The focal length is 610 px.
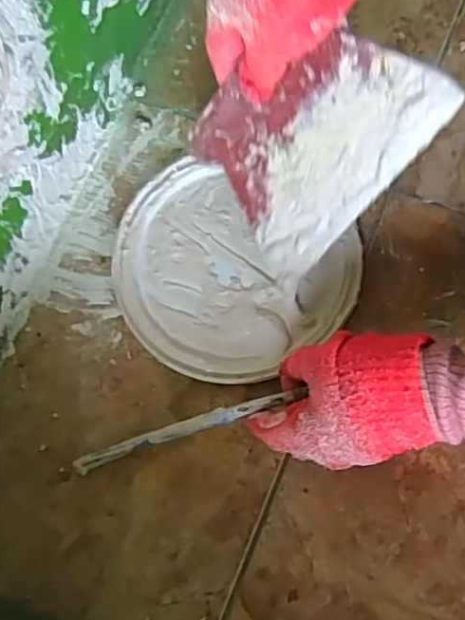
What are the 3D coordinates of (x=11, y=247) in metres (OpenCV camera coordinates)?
(-0.148, -0.044, 0.464)

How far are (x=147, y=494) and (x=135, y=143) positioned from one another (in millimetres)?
265

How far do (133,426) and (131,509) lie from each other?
0.056 metres

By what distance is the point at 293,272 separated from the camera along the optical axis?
1.394 ft

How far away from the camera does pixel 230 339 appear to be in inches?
17.76

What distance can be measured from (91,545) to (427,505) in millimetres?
232

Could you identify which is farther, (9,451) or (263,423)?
(9,451)

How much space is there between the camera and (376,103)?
0.365 metres

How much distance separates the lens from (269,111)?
401 mm

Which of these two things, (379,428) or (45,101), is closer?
(379,428)

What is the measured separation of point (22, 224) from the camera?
0.464 m

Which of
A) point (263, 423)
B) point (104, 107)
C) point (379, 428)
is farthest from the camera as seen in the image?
point (104, 107)

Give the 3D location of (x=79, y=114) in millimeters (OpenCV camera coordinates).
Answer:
(-106, -143, 474)

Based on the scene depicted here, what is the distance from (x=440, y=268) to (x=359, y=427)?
164 mm

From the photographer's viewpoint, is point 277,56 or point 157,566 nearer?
point 277,56

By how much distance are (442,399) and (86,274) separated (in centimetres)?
28.4

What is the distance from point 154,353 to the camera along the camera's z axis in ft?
1.491

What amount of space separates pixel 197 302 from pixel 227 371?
5.8cm

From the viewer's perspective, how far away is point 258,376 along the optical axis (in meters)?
0.437

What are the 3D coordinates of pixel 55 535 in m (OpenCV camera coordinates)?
(-0.115, 0.154, 0.449)

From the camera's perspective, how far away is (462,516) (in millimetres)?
403

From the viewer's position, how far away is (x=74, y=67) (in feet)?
1.484

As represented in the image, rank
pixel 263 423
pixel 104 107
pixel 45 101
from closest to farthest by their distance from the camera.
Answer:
pixel 263 423, pixel 45 101, pixel 104 107
